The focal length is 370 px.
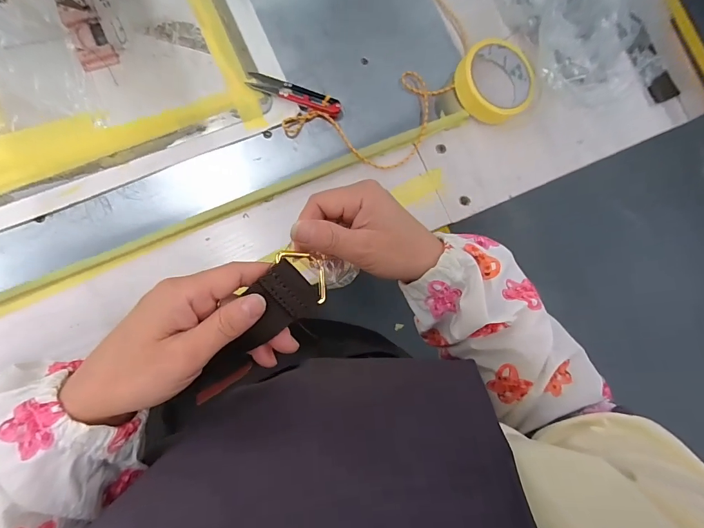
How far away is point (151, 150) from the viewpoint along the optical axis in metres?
0.388

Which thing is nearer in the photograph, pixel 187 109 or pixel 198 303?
pixel 198 303

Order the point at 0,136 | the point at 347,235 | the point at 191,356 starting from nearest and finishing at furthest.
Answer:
the point at 191,356, the point at 347,235, the point at 0,136

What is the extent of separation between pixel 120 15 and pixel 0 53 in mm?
122

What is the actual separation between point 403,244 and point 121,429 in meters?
0.199

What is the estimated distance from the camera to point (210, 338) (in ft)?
0.669

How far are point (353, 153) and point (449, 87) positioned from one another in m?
0.148

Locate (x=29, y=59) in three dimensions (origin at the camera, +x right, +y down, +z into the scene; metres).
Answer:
(-0.330, -0.210, 0.380)

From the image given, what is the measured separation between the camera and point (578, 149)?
1.534 feet

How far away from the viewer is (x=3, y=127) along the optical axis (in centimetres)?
36.8

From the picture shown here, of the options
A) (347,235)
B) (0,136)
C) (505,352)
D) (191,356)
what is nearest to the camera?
(191,356)

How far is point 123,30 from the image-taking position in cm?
39.7

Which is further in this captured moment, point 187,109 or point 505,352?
point 187,109

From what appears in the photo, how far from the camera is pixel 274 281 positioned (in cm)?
22.6

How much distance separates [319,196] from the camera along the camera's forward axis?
24.5 cm

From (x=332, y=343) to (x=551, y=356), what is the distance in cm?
24.5

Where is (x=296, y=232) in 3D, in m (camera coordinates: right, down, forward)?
(-0.034, -0.019, 0.226)

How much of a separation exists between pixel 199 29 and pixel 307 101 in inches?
5.59

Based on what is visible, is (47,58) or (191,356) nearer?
(191,356)

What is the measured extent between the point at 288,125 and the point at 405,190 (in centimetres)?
15.1

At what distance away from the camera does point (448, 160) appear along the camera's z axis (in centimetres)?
44.6

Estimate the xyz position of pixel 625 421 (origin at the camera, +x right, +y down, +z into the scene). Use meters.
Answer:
(0.184, 0.106, 0.249)

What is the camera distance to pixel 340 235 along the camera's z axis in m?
0.236
